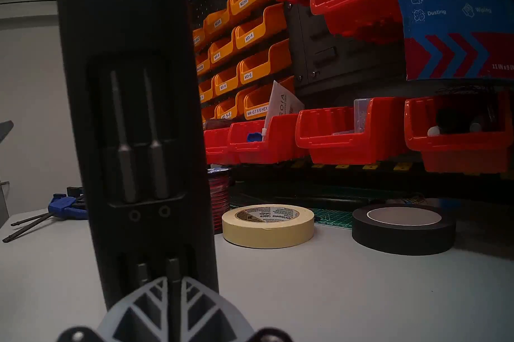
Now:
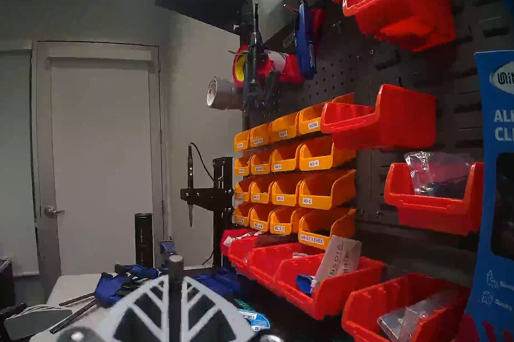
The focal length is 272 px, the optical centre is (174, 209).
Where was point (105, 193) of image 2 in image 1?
[50, 158]
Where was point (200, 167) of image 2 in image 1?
hidden
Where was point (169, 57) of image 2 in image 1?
hidden
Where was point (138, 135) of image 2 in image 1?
hidden
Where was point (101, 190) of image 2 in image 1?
[45, 155]
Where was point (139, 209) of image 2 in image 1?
hidden
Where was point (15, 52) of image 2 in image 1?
out of view
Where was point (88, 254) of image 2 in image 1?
hidden
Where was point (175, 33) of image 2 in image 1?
out of view
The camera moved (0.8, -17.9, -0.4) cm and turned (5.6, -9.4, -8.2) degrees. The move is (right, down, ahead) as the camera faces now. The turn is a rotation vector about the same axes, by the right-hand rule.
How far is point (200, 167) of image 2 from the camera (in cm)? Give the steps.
Match in image 1: hidden, so can't triangulate
Estimated depth ~ 161.8 cm
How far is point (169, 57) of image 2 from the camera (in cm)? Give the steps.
Match in image 1: hidden, so can't triangulate
Estimated depth ~ 217.9 cm
